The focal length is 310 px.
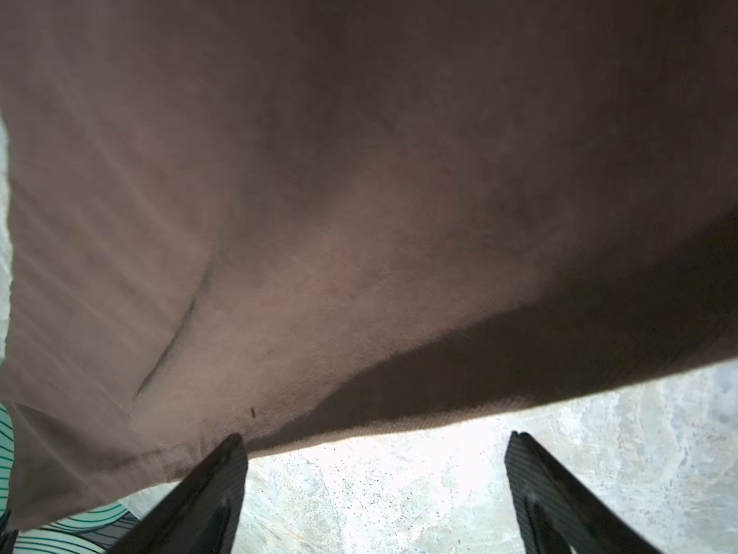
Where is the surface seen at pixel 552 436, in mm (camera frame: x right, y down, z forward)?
(83, 67, 139)

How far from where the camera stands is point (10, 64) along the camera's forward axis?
0.417 feet

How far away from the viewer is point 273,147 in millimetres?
107

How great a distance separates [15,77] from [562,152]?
0.209 metres

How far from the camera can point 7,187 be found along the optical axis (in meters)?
0.177

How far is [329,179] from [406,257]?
38 millimetres

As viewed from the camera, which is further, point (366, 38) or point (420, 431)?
point (420, 431)

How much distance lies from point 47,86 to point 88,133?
19mm

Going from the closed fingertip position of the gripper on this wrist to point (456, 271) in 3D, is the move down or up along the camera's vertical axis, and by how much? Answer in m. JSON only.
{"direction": "up", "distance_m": 0.051}

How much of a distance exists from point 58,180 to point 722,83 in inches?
9.98

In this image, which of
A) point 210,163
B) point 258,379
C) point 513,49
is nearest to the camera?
point 513,49

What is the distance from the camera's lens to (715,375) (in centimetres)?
10.2

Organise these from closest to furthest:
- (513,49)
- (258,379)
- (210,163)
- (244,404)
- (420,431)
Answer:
(513,49) < (210,163) < (420,431) < (258,379) < (244,404)

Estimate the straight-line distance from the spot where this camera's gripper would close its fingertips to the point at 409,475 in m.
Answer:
0.124

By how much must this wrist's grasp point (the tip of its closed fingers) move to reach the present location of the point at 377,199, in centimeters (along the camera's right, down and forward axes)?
(0.2, -7.4, 1.1)

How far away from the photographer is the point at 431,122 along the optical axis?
0.294 feet

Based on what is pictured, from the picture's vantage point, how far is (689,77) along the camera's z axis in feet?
0.214

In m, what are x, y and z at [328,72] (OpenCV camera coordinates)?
(-0.012, -0.056, 0.091)

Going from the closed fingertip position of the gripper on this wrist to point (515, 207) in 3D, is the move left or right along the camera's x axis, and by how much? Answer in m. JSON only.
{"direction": "right", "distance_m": 0.044}

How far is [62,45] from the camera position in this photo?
11.3cm

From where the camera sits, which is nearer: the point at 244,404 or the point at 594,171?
the point at 594,171

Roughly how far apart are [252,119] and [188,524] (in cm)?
10.7

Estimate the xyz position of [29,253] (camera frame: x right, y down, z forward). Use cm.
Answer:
(-22.4, -1.5, 20.9)

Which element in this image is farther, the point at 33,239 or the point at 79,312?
the point at 79,312

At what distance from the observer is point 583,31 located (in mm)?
69

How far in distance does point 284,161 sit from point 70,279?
8.11 inches

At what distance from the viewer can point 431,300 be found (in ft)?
0.397
